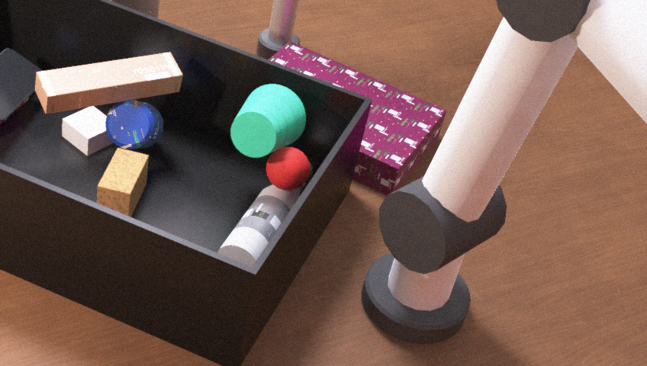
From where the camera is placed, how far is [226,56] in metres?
1.565

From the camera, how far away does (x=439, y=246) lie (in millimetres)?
1302

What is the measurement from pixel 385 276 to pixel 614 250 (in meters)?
0.397

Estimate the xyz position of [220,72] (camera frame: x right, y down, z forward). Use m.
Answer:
(-0.150, -0.161, 1.586)

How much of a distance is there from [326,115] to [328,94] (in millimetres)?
37

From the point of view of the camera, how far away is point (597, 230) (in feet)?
5.454

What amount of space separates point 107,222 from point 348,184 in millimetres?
445

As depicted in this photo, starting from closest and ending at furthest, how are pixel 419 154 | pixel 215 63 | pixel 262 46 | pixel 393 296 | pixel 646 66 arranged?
pixel 646 66 → pixel 393 296 → pixel 215 63 → pixel 419 154 → pixel 262 46

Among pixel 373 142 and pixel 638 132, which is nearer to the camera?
pixel 373 142

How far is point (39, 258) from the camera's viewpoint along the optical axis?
1.348 m

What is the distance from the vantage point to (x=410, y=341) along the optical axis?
55.57 inches

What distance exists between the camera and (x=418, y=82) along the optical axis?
188.5 cm

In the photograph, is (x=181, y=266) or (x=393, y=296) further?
(x=393, y=296)

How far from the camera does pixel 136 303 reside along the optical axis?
1.328 m

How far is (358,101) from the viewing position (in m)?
1.524

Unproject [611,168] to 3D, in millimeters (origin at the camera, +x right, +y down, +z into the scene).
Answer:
(473, -23, 1792)

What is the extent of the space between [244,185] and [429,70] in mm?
490
